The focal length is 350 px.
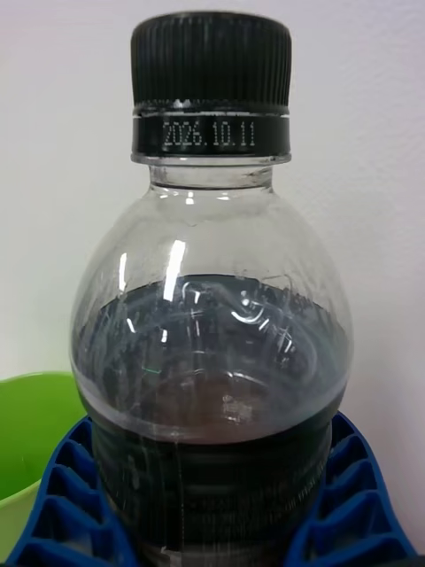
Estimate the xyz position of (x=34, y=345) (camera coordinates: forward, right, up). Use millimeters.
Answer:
(406, -204, -69)

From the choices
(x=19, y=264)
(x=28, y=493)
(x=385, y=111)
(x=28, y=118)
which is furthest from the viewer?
(x=19, y=264)

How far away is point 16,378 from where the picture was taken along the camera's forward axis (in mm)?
373

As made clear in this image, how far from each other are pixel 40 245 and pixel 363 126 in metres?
0.286

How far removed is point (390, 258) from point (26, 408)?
0.384 metres

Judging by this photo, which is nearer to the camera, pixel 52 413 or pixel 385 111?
pixel 385 111

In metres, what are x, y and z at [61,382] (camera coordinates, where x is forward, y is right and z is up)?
(0.375, -0.159, -0.104)

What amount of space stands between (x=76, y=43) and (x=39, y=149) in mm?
89

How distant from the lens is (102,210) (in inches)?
10.62

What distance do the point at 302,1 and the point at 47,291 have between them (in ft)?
1.028

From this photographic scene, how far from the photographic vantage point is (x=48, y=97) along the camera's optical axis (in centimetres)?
25.7

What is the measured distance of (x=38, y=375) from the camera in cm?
37.5

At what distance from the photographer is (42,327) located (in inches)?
15.12

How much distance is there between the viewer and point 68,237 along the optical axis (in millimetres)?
303

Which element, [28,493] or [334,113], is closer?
[334,113]

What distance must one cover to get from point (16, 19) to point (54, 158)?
0.094 meters

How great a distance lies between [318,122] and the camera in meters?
0.193

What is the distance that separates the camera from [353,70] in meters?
0.179

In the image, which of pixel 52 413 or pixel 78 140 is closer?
pixel 78 140

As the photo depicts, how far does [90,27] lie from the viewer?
22.1 cm

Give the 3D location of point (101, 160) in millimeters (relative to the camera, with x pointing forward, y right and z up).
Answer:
(252, -78, 91)

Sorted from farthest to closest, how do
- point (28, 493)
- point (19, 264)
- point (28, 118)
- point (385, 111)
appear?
point (19, 264), point (28, 118), point (28, 493), point (385, 111)

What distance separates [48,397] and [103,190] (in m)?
0.247
